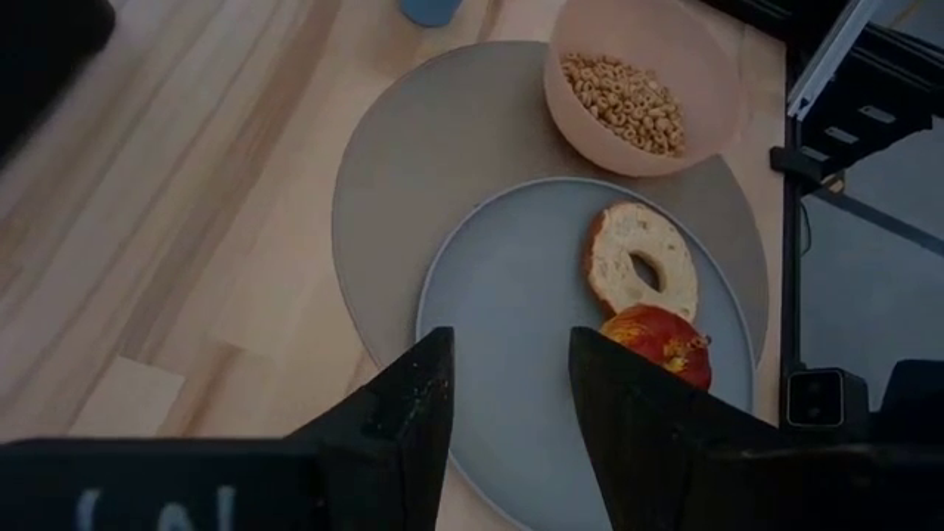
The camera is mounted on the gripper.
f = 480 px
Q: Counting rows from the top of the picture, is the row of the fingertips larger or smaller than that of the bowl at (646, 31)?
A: larger
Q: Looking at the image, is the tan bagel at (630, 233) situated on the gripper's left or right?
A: right
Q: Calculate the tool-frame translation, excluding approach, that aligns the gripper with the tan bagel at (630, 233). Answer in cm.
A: right by 11.3 and down by 4.7
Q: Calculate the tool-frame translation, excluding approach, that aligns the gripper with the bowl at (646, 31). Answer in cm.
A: right by 14.8 and up by 11.3
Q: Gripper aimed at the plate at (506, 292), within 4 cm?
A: no
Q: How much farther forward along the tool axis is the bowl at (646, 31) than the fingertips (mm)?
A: 393
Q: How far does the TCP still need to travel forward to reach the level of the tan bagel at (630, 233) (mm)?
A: 272
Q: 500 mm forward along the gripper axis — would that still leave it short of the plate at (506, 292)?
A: no
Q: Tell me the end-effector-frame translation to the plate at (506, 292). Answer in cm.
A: right by 1.3, down by 8.3 and forward by 23.5
